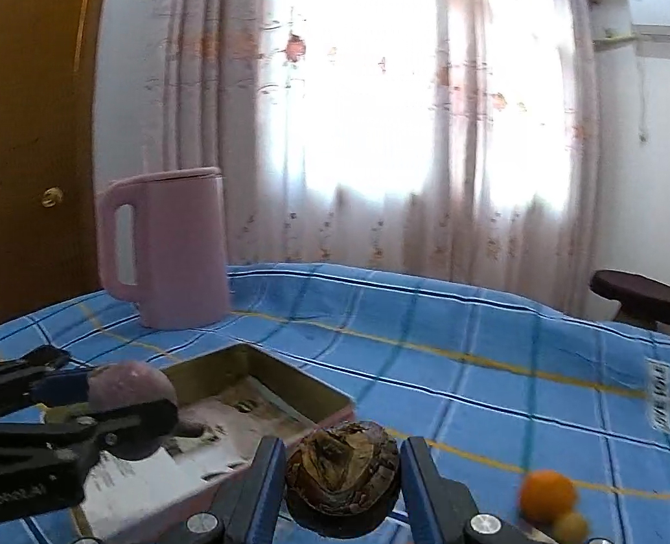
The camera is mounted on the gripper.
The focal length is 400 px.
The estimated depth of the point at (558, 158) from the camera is 1872 millimetres.
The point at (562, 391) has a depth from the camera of 343 millimetres.
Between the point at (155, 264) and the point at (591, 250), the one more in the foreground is the point at (155, 264).
